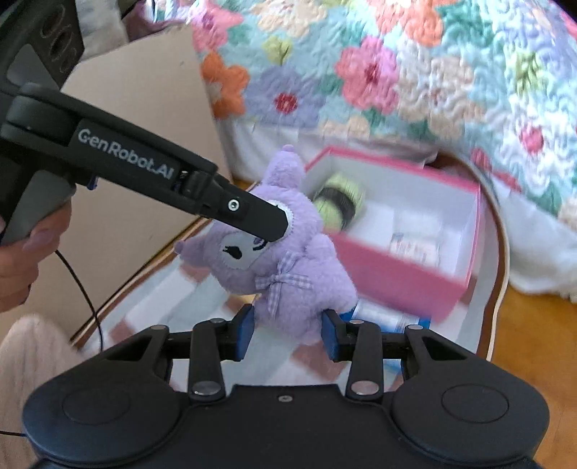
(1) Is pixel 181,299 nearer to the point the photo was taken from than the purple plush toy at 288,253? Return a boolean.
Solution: False
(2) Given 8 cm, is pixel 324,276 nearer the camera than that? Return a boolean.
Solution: False
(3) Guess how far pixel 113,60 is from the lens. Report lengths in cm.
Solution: 25.6 cm
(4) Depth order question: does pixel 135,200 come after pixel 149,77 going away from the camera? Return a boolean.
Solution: True
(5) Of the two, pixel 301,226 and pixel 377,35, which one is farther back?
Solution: Pixel 377,35
